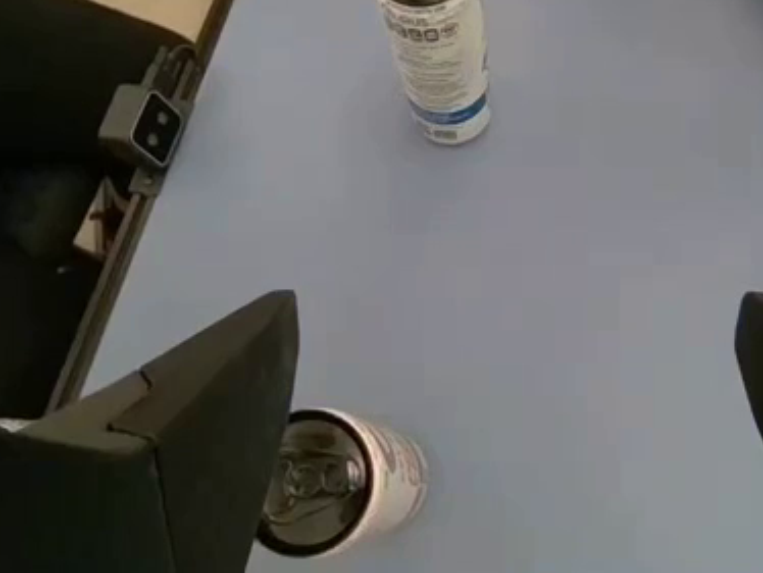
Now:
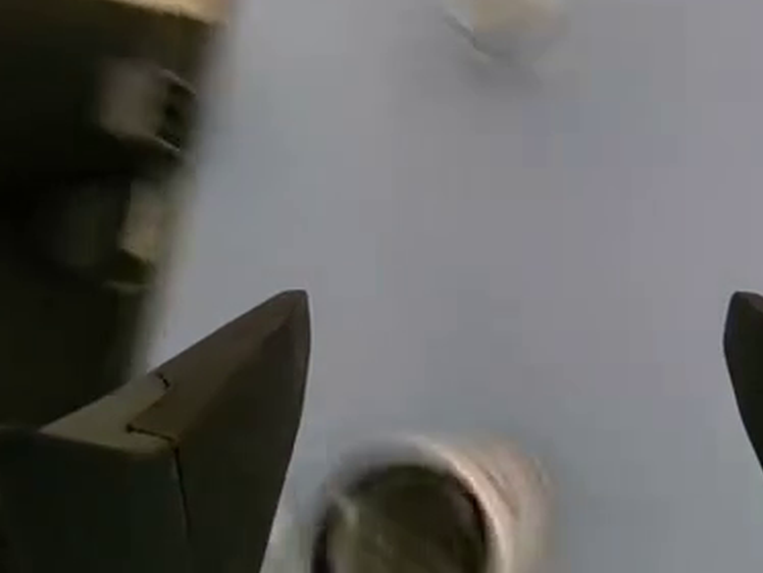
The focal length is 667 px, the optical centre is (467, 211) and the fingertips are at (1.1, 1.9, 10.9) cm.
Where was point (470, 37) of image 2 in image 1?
[415, 107]
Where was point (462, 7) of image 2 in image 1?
[410, 85]
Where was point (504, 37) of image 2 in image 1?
[442, 110]
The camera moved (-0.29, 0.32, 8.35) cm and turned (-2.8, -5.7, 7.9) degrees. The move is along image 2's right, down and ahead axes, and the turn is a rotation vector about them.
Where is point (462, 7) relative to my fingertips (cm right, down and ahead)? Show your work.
Same point in image 1: (410, 85)
Lens distortion: small
Without the rotation = (410, 85) rotated by (2.8, 5.7, -7.9) degrees = (457, 56)
Shift in y = 56 - 7 = 49 px
Pixels from centre = 56 - 211 = -155 px
Depth = (focal length * move down - pixels from centre * move ahead) / shift = (667 * 0.32 - (-155) * 8.35) / 49 = (213.44 - (-1294.25)) / 49 = 1507.69 / 49 = 30.8 cm
Right of the camera = (x - centre x) * depth / focal length = (462 - 467) * 30.8 / 667 = -0.2 cm
Down from the camera = (y - centre y) * depth / focal length = (7 - 211) * 30.8 / 667 = -9.4 cm
From the fingertips = (right, down, depth) - fingertips = (-0.2, -9.4, 30.8) - (1.1, 1.9, 10.9) = (-1.3, -11.3, 19.9) cm
Between the fingers? no
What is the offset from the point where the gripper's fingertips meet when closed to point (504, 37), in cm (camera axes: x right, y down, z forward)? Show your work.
Same point in image 1: (442, 110)
Lens distortion: small
Without the rotation = (442, 110) rotated by (2.8, 5.7, -7.9) degrees = (492, 76)
Shift in y = 76 - 37 = 39 px
Pixels from centre = 76 - 211 = -135 px
Depth = (focal length * move down - pixels from centre * move ahead) / shift = (667 * 0.32 - (-135) * 8.35) / 39 = (213.44 - (-1127.25)) / 39 = 1340.69 / 39 = 34.4 cm
Right of the camera = (x - centre x) * depth / focal length = (504 - 467) * 34.4 / 667 = 1.9 cm
Down from the camera = (y - centre y) * depth / focal length = (37 - 211) * 34.4 / 667 = -9.0 cm
From the fingertips = (right, down, depth) - fingertips = (1.9, -9.0, 34.4) - (1.1, 1.9, 10.9) = (0.8, -10.9, 23.5) cm
Between the fingers? no
